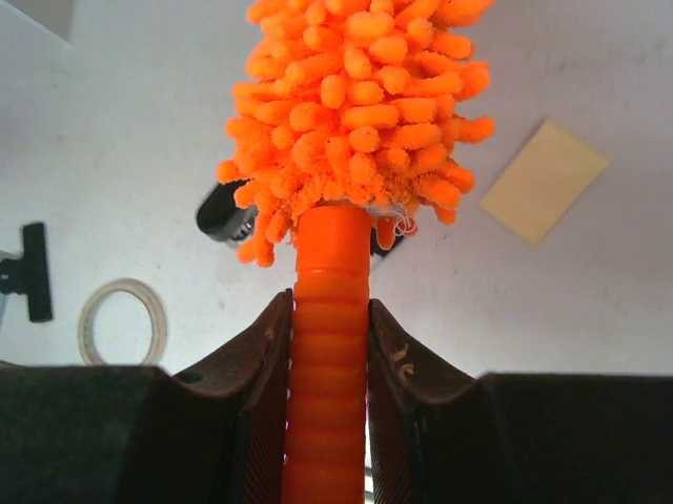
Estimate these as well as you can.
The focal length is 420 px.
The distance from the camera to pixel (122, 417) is 34 mm.
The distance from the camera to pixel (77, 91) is 425 mm.
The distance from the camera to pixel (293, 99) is 117 mm.
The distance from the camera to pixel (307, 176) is 119 mm.
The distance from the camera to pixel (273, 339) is 100 mm.
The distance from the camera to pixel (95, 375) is 34 mm.
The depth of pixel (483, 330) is 307 mm.
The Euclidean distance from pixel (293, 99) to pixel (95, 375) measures 100 mm.
